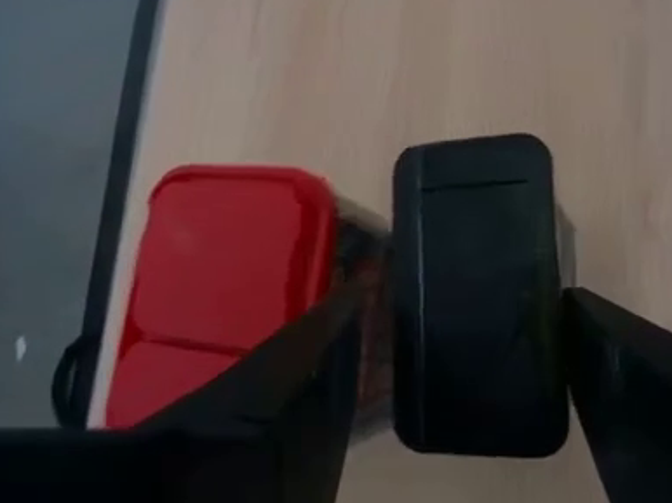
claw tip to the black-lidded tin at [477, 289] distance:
1.1 centimeters
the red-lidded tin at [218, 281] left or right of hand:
left
